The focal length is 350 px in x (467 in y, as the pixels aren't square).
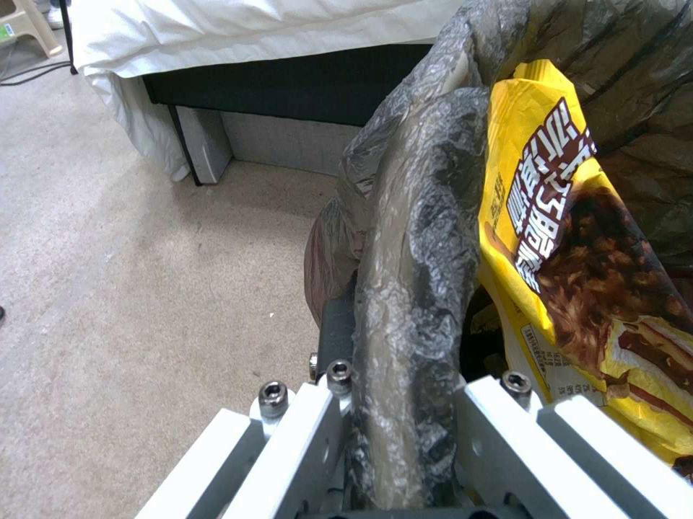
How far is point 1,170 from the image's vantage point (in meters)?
0.992

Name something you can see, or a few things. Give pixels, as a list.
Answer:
- yellow snack wrapper [571, 274]

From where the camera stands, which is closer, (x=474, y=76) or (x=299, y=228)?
(x=474, y=76)

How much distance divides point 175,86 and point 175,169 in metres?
0.200

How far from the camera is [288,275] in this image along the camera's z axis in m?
0.719

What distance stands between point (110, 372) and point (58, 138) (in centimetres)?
79.4

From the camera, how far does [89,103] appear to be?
1.195 m

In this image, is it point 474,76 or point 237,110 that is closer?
point 474,76

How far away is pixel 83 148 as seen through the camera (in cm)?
103.2

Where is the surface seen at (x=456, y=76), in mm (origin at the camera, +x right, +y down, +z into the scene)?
(40, -50, 124)

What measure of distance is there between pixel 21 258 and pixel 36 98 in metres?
0.729

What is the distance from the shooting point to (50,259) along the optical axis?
77.8 cm

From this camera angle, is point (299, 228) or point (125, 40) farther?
point (299, 228)

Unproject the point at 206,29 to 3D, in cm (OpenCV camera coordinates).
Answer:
(-21.6, -27.6, 53.9)

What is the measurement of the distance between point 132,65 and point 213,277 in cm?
32.2

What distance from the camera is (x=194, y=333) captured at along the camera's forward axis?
25.65 inches

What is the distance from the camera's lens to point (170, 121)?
2.630 feet

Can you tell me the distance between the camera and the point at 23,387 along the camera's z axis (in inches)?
23.77
